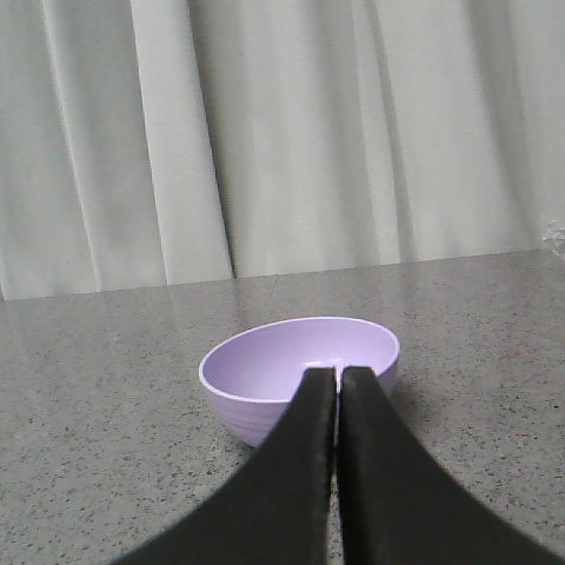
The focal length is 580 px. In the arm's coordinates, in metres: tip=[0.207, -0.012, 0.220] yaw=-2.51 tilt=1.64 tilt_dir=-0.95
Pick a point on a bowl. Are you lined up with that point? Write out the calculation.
Bowl: pixel (273, 374)
Going straight down, the gripper lands: below the image
Offset right in the image: about -0.055 m
Offset up in the image: about 0.288 m
Image right, in the arm's axes = (cos(yaw), sin(yaw)) = (cos(-2.51), sin(-2.51)) = (-0.807, -0.590)
Image up, in the arm's axes = (-sin(yaw), cos(yaw)) = (0.590, -0.807)
Move = offset right * image right + offset up * image up = -0.055 * (-0.807, -0.590) + 0.288 * (0.590, -0.807) = (0.214, -0.200) m
New position = tip + move = (0.207, -0.012) + (0.214, -0.200) = (0.421, -0.212) m
Length of the move = sqrt(0.214^2 + (-0.200)^2) = 0.293 m
Lined up (within 0.02 m)? 0.293 >= 0.02, so no
